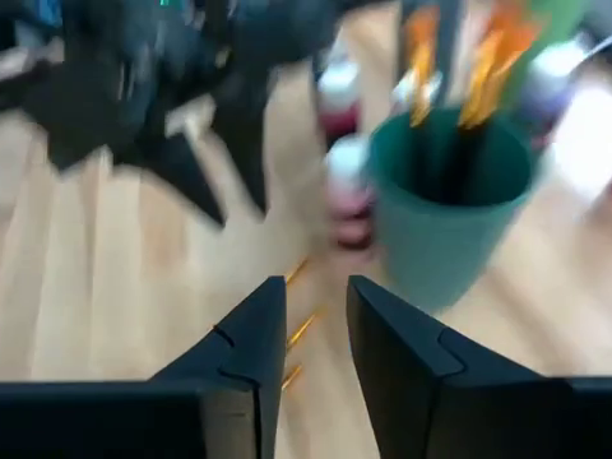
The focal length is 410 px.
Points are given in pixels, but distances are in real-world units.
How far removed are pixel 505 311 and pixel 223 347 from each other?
268 millimetres

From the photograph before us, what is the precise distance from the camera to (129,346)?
304 millimetres

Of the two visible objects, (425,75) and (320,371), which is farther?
(320,371)

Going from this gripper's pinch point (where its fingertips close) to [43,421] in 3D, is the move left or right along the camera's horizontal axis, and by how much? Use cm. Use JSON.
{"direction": "left", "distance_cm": 2.6}

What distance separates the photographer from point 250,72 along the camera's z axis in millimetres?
194

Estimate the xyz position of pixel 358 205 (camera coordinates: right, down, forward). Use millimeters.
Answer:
(34, -16, 276)

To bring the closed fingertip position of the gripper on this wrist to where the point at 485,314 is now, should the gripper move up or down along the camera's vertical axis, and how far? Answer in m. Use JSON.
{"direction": "down", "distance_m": 0.040}

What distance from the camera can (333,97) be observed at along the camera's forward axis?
0.312 metres

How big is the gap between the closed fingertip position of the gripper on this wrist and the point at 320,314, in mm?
198

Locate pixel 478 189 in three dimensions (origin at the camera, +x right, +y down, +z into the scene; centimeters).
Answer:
(10.2, -2.4, 25.0)

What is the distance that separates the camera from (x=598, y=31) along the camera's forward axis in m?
0.439

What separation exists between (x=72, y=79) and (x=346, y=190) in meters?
0.163

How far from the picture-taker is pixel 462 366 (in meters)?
0.063

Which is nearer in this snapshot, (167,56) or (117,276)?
(167,56)

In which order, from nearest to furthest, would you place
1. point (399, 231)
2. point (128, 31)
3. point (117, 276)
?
point (128, 31) → point (399, 231) → point (117, 276)

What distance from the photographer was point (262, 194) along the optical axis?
0.836 ft

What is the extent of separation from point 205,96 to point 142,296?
18.4 cm

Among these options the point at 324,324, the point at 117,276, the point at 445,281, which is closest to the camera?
the point at 445,281

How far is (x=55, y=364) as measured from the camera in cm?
30.2

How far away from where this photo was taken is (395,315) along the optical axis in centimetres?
8.3

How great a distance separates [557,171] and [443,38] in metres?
0.147

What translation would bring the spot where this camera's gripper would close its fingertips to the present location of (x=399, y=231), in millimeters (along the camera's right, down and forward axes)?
(44, -17, 113)

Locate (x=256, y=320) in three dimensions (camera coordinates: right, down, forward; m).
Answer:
(-0.009, 0.017, 0.078)

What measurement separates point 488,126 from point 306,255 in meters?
0.165

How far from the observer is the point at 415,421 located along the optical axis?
0.069 m

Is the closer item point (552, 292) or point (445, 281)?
point (445, 281)

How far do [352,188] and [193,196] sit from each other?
0.101 meters
